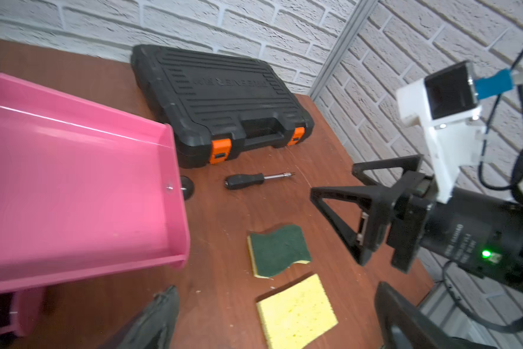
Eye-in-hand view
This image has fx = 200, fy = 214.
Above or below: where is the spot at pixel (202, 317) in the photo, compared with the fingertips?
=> below
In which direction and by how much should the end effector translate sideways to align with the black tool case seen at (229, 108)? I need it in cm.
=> left: 10.3cm
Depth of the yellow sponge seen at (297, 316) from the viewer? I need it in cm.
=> 31.1cm
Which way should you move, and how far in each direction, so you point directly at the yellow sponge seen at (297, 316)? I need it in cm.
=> right: 3.0cm, down: 23.3cm
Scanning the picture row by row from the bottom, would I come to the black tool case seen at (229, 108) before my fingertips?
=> no
